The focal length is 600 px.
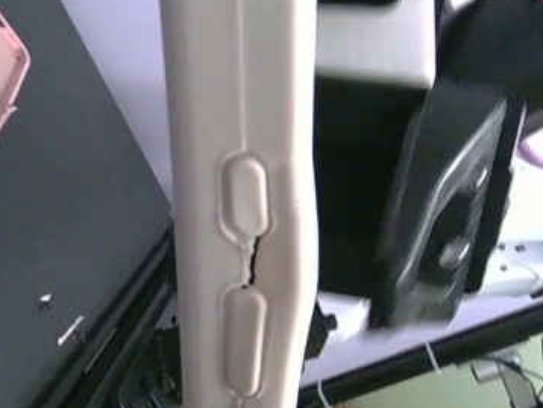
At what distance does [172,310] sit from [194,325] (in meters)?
0.540

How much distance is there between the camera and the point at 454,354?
0.798 m

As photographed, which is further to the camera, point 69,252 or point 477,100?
point 69,252

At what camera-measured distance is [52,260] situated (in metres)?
0.425

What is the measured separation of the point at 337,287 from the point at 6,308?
249 millimetres

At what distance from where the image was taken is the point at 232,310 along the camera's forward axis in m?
0.061

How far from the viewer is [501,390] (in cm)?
327.0

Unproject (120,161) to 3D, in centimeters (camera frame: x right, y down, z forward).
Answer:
(-16.1, -4.5, 63.3)

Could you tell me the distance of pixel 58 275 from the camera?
1.387 feet

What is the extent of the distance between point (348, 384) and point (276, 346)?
80.5 cm

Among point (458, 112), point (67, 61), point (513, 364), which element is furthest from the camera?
point (513, 364)

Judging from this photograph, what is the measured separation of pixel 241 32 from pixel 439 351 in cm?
80.9

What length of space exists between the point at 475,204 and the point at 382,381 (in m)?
0.692

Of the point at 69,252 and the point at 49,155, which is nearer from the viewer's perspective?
the point at 69,252

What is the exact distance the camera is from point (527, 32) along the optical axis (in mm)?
236

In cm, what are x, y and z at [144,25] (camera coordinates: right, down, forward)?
(-15.5, -21.6, 73.6)

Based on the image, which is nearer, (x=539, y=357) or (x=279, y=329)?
(x=279, y=329)

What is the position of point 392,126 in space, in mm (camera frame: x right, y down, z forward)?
(34, -21, 173)

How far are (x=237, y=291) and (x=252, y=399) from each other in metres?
0.013

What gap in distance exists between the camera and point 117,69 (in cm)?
74.7

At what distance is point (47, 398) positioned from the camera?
352mm

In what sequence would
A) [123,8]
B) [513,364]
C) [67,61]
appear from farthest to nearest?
1. [513,364]
2. [123,8]
3. [67,61]

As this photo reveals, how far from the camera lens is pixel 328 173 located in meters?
0.182
